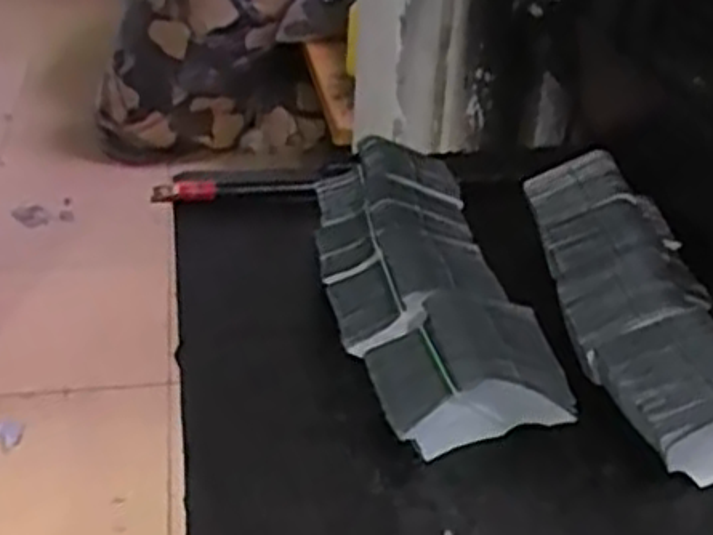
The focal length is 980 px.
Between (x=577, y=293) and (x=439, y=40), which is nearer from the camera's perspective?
(x=577, y=293)

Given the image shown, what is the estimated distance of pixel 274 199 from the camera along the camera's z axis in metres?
1.18

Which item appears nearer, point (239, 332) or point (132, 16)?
point (239, 332)

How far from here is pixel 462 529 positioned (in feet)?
2.40

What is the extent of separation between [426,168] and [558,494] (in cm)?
41.8

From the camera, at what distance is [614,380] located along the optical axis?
789mm

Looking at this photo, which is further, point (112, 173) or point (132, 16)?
point (112, 173)

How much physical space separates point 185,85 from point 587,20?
1.55 metres

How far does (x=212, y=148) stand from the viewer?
278.3 centimetres

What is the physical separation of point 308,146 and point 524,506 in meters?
2.05

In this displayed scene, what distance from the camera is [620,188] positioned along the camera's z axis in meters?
1.03

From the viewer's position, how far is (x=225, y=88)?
2.71 m

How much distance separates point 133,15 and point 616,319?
1.95 m

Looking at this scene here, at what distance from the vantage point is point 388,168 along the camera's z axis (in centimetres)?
103.2

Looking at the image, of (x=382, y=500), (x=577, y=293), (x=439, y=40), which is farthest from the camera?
(x=439, y=40)

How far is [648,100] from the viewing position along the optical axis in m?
1.16

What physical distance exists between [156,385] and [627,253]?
4.138ft

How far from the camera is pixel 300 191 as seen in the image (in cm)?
115.5

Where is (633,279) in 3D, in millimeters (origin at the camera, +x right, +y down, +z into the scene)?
(244, 11, 853)

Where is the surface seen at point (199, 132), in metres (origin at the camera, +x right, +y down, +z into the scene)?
(-0.433, -0.374, 2.725)

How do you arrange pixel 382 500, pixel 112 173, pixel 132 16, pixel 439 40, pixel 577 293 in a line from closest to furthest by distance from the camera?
pixel 382 500, pixel 577 293, pixel 439 40, pixel 132 16, pixel 112 173

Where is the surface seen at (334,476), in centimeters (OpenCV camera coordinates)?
(-1.8, 16.6, 77.6)

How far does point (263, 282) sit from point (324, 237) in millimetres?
78
